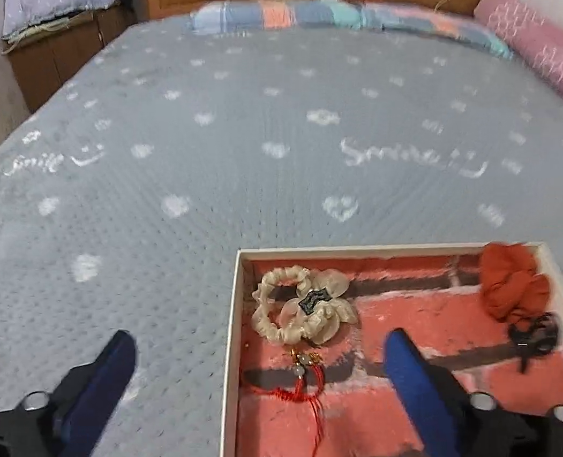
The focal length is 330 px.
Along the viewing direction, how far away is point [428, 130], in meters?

0.506m

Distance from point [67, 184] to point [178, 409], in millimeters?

370mm

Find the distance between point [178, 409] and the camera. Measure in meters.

0.217m

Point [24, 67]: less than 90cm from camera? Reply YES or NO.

NO

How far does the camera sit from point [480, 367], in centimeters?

23.2cm

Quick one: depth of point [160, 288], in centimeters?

29.5cm

